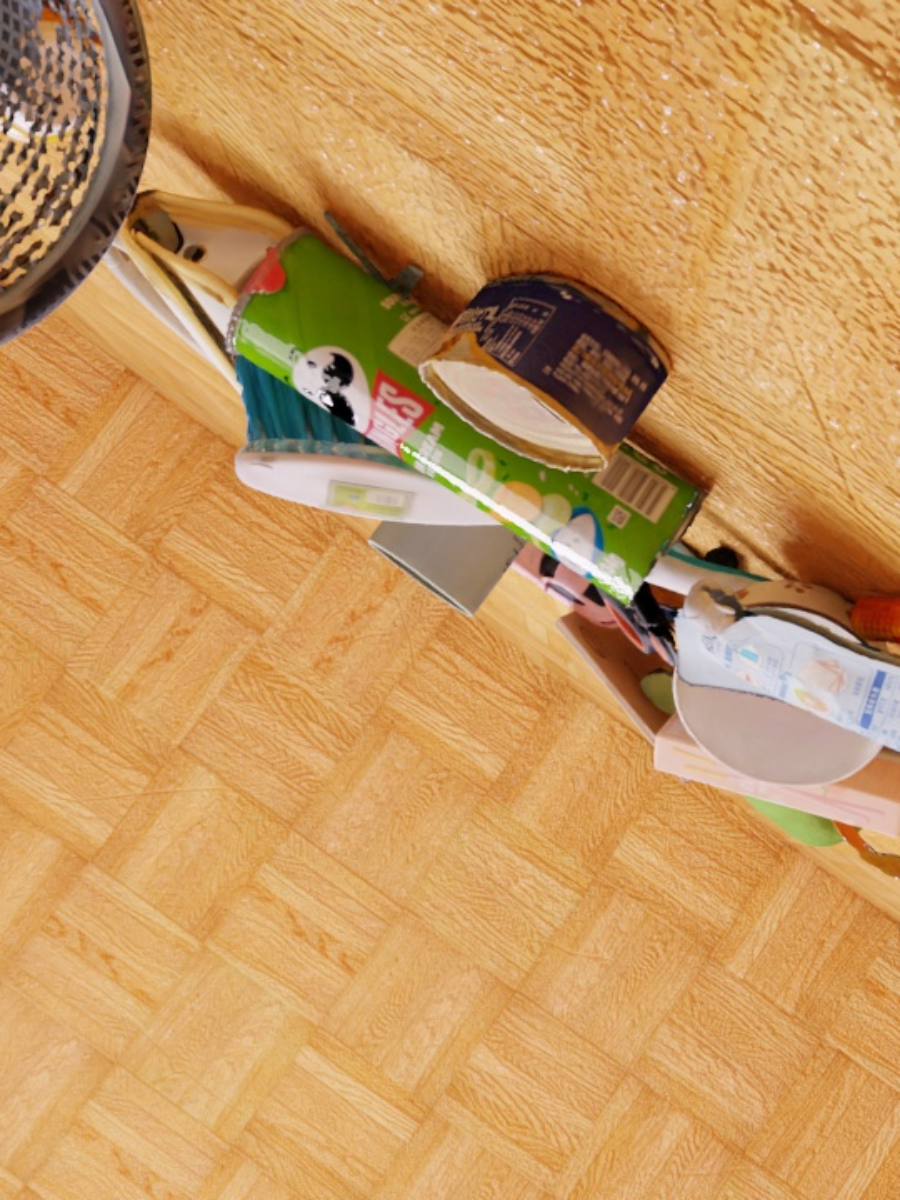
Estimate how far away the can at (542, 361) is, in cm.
64.2
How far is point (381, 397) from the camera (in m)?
0.709
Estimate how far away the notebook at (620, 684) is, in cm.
116.4
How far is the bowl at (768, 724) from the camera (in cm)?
78.9
